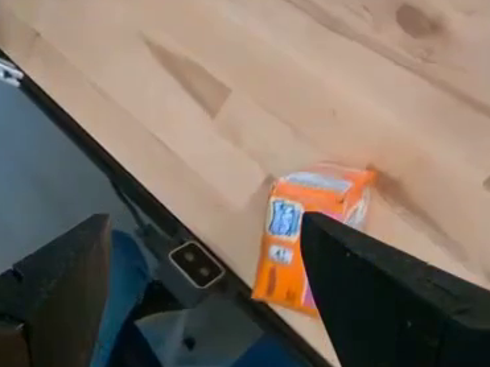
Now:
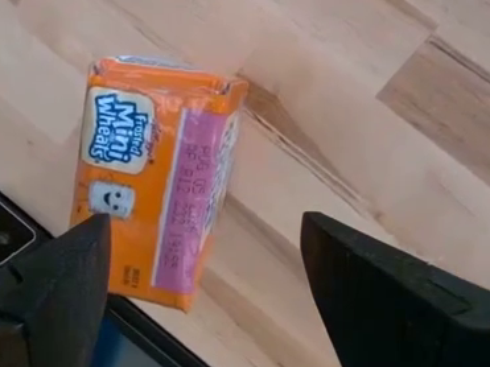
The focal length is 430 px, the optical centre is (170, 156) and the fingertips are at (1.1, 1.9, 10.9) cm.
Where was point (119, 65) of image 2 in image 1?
[286, 183]
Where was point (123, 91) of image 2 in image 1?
[288, 199]
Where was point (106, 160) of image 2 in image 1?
[278, 234]
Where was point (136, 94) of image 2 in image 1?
[295, 200]
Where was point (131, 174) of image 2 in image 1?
[290, 241]
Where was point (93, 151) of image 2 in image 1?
[271, 229]
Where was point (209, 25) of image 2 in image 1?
[347, 132]
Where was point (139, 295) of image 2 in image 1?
[294, 307]
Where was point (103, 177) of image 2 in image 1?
[276, 242]
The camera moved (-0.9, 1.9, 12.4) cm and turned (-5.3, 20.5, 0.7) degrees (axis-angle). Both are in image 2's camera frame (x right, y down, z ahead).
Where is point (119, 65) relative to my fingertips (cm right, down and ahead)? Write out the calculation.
Match in image 1: (286, 183)
Lens distortion: small
Without the rotation = (286, 183) rotated by (5.3, -20.5, -0.7) degrees = (129, 142)
Parallax in y = 142 - 65 = 77 px
Pixels from centre = 142 - 156 = -14 px
Depth = (focal length × move down - pixels from centre × move ahead) / parallax = (430 × 1.9 - (-14) × 12.4) / 77 = (817 - (-173.6)) / 77 = 990.6 / 77 = 12.9 cm
Right of the camera = (x - centre x) × depth / focal length = (119 - 170) × 12.9 / 430 = -1.5 cm
Down from the camera = (y - centre y) × depth / focal length = (65 - 156) × 12.9 / 430 = -2.7 cm
Offset = (right, down, depth) - fingertips = (-1.5, -2.7, 12.9) - (1.1, 1.9, 10.9) = (-2.6, -4.6, 2.0) cm
If I closed now, would that point be between the fingertips? no
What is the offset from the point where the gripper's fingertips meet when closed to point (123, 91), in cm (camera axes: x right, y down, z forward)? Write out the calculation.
Match in image 1: (288, 199)
Lens distortion: small
Without the rotation = (288, 199) rotated by (5.3, -20.5, -0.7) degrees = (131, 157)
Parallax in y = 157 - 91 = 66 px
Pixels from centre = 157 - 156 = 1 px
Depth = (focal length × move down - pixels from centre × move ahead) / parallax = (430 × 1.9 - 1 × 12.4) / 66 = (817 - 12.4) / 66 = 804.6 / 66 = 12.2 cm
Right of the camera = (x - centre x) × depth / focal length = (123 - 170) × 12.2 / 430 = -1.3 cm
Down from the camera = (y - centre y) × depth / focal length = (91 - 156) × 12.2 / 430 = -1.8 cm
Offset = (right, down, depth) - fingertips = (-1.3, -1.8, 12.2) - (1.1, 1.9, 10.9) = (-2.4, -3.7, 1.3) cm
If I closed now, would that point be between the fingertips? no
